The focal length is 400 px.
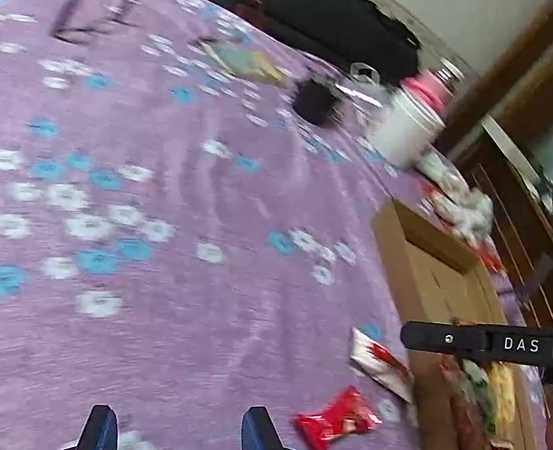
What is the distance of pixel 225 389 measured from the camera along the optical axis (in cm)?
21.6

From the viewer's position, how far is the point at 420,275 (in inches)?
17.58

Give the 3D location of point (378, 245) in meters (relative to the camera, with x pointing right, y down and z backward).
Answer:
(0.110, 0.018, -0.426)

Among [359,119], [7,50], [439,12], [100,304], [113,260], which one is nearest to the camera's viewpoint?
[100,304]

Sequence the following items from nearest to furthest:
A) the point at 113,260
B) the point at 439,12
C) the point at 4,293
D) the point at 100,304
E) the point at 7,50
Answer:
1. the point at 4,293
2. the point at 100,304
3. the point at 113,260
4. the point at 7,50
5. the point at 439,12

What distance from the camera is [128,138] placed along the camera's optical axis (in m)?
0.312

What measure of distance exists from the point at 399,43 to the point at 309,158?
1.455m

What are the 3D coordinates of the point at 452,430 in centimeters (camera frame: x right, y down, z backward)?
(14.7, 14.6, -26.5)

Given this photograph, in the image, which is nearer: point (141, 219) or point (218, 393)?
point (218, 393)

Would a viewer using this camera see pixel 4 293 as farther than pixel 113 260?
No

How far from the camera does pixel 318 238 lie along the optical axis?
370mm

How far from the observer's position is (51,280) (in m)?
0.195

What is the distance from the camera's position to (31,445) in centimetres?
13.3

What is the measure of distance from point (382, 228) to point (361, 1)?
1523mm

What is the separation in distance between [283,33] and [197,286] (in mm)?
1434

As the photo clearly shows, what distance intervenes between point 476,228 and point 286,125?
1.226 feet

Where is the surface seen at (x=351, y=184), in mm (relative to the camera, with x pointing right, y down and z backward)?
(91, -50, -477)

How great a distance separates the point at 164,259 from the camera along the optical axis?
25.1 centimetres

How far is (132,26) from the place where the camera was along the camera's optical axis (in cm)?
47.6

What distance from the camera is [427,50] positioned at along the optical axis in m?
1.761

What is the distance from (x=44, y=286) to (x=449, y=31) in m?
2.077

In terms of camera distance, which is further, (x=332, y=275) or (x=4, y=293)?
(x=332, y=275)

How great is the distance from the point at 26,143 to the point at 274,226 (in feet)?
0.683
